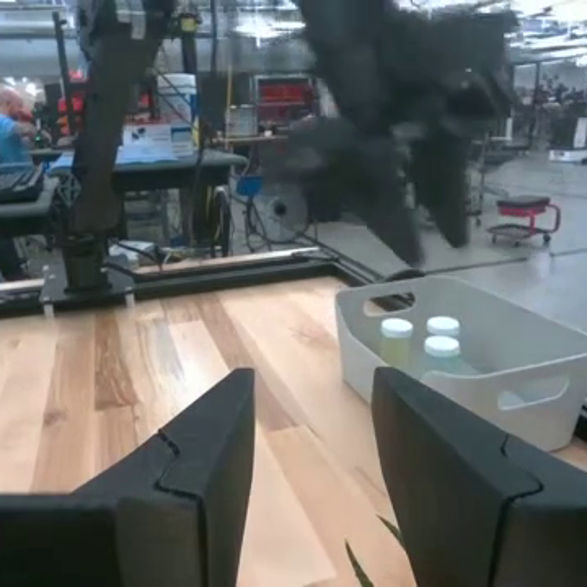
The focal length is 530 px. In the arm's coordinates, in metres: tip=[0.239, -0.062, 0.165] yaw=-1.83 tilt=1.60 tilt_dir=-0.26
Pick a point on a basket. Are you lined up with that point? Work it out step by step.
Basket: pixel (496, 336)
Where the gripper would land, going straight down: below the picture
Error right in the picture ≈ 0.203 m
Error up in the picture ≈ 0.351 m
Picture right, in the arm's axes = (cos(yaw), sin(yaw)) = (cos(-1.83), sin(-1.83)) = (-0.256, -0.967)
Picture up, in the arm's axes = (-sin(yaw), cos(yaw)) = (0.967, -0.256)
Move = error right × picture right + error up × picture up = 0.203 × (-0.256, -0.967) + 0.351 × (0.967, -0.256) = (0.287, -0.286) m
Goal = tip + move = (0.239, -0.062) + (0.287, -0.286) = (0.526, -0.348) m
Distance to move = √(0.287² + (-0.286)²) = 0.405 m
Lined up (within 0.02 m)? 0.405 ≥ 0.02, so no
